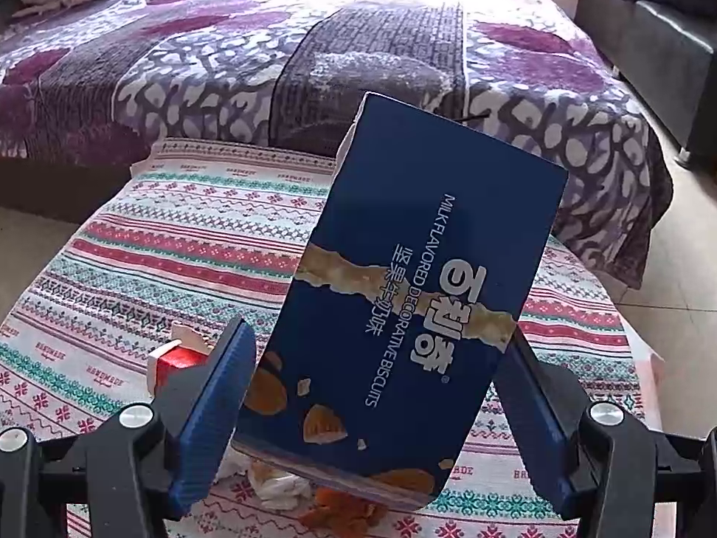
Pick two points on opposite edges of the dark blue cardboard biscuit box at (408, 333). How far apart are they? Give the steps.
Actual size ≈ 5.3 cm
Edges: (289, 287), (499, 368)
Size in the image = √((499 - 289)² + (368 - 287)²) = 225 px
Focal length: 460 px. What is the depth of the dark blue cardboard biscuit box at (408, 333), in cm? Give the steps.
Depth = focal length × actual size / size in the image = 460 × 5.3 / 225 = 10.8 cm
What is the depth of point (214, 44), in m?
0.715
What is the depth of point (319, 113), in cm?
59.6
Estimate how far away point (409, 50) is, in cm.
67.8
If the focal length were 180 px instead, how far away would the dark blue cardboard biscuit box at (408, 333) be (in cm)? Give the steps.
Depth = focal length × actual size / size in the image = 180 × 5.3 / 225 = 4.2 cm
